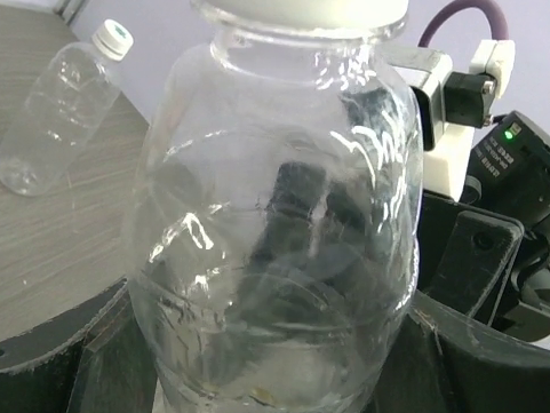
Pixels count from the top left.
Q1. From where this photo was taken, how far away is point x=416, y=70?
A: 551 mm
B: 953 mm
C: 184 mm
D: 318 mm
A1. C

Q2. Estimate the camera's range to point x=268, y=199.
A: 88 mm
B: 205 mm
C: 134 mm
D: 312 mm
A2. A

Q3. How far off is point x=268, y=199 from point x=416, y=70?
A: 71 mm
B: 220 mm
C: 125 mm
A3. C

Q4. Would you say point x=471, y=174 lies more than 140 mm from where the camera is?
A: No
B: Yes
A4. B

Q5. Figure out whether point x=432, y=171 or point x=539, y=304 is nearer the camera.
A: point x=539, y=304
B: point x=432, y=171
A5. B

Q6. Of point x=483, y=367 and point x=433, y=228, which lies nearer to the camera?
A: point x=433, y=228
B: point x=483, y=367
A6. B

